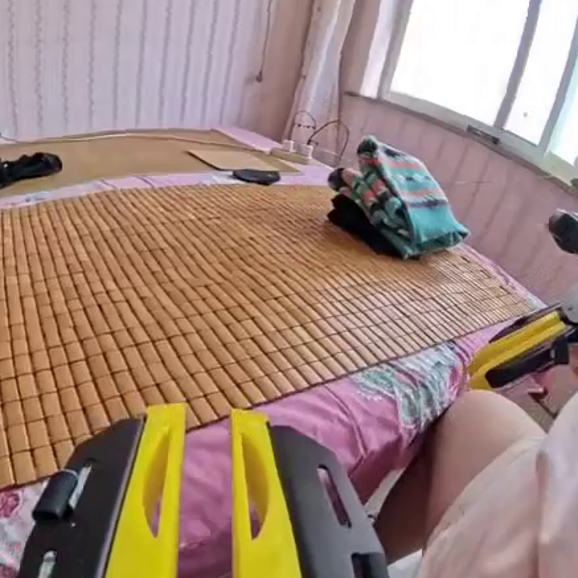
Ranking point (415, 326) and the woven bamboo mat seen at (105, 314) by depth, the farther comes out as point (415, 326).
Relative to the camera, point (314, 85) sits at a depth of 189.8 centimetres.
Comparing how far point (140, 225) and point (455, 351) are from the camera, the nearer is point (455, 351).
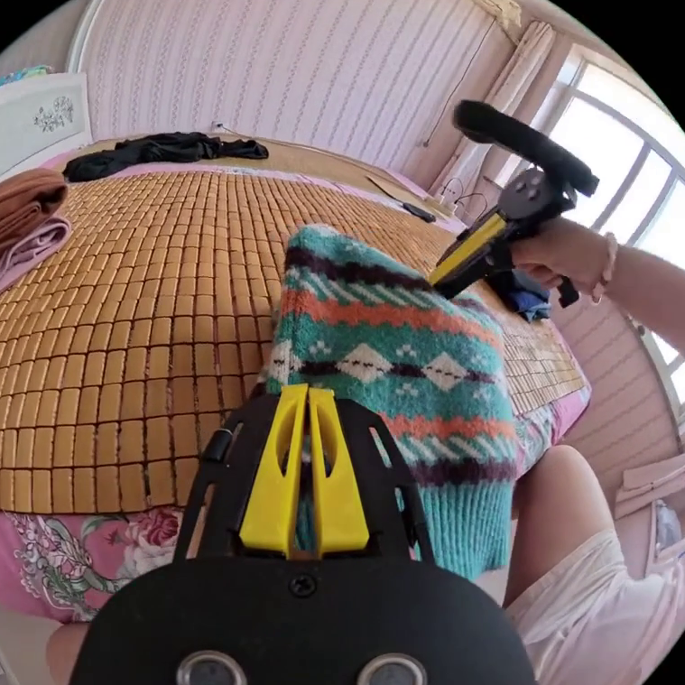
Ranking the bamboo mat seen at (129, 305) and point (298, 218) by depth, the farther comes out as point (298, 218).
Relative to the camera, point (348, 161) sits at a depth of 127.5 centimetres.
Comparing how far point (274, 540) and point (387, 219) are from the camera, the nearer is point (274, 540).
